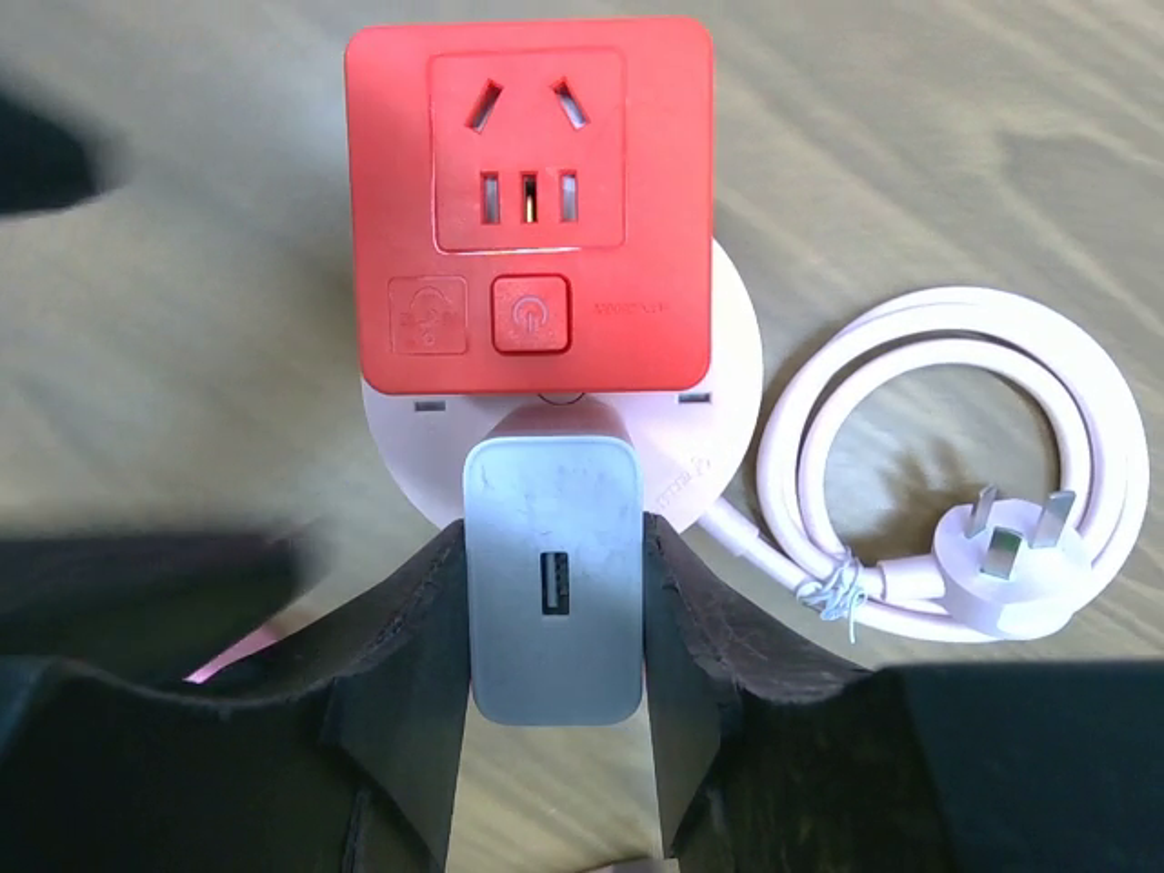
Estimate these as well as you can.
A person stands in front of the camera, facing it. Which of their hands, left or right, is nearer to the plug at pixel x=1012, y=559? left
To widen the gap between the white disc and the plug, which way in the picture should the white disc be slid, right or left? left
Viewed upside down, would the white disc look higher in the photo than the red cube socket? yes
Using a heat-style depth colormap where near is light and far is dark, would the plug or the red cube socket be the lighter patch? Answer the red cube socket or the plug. the red cube socket
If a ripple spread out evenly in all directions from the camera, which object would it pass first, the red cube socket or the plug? the red cube socket
